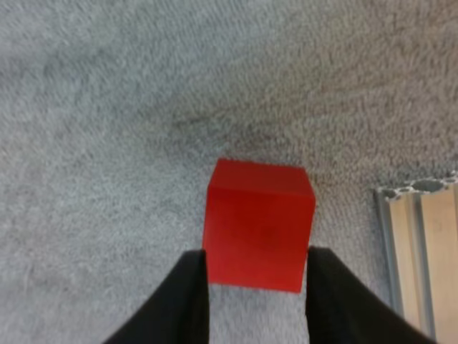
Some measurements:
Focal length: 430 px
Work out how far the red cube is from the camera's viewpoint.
Approximately 6.3 in.
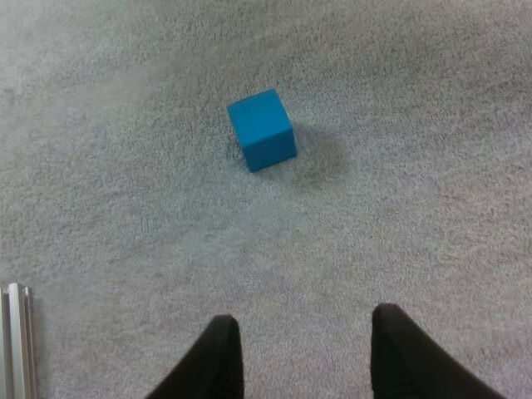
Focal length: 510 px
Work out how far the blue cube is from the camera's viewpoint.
Approximately 13.8 in.
